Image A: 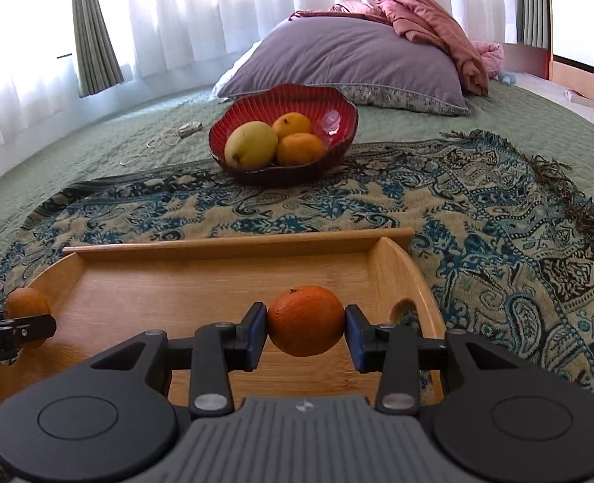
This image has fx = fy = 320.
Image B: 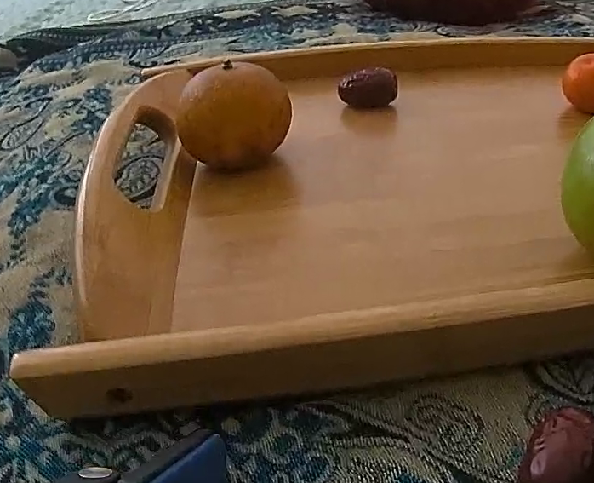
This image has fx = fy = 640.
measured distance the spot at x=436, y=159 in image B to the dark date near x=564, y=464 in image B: 17.2 centimeters
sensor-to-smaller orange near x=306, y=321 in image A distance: 12.0 centimeters
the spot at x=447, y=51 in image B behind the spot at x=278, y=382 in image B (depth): 19.6 centimeters
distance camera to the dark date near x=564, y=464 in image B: 12.9 centimeters
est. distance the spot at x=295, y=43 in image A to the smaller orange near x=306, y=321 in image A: 85.0 centimeters
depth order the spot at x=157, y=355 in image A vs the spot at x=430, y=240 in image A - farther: The spot at x=430, y=240 in image A
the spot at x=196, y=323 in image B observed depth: 20.5 centimeters
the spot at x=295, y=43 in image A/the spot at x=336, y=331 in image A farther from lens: The spot at x=295, y=43 in image A
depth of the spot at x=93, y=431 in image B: 17.7 centimeters
